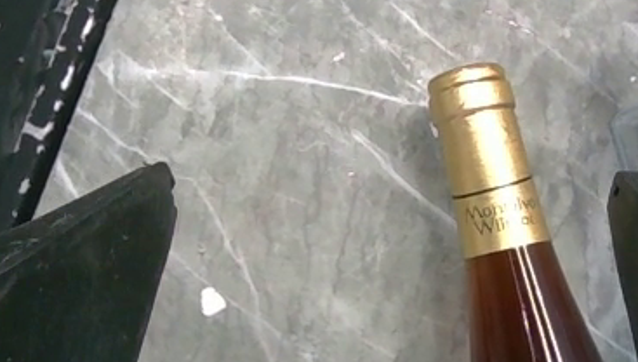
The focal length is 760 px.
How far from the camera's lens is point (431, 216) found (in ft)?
0.948

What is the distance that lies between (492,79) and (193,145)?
11.8 centimetres

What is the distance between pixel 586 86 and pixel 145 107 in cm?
17.3

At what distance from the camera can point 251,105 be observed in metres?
0.295

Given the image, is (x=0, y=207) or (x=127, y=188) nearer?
(x=127, y=188)

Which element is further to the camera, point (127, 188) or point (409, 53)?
point (409, 53)

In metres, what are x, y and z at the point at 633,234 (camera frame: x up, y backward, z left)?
(-0.009, -0.128, -0.055)

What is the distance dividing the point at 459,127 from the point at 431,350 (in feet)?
0.293

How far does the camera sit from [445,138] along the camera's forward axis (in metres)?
0.250

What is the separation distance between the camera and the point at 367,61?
0.294 m

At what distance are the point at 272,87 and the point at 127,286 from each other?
16.9cm

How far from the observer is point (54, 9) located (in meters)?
0.301

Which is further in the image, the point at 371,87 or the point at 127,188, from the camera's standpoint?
the point at 371,87

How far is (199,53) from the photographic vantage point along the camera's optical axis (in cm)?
29.8

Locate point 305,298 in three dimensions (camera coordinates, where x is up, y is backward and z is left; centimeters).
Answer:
(-4.3, -28.9, 0.4)

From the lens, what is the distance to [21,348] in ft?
0.335

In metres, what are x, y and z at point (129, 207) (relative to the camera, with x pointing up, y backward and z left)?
(-0.004, -0.135, 0.032)

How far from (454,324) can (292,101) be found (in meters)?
0.104

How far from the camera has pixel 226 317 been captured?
0.290m

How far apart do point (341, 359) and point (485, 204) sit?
0.086 metres

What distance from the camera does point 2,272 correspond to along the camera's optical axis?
99 millimetres
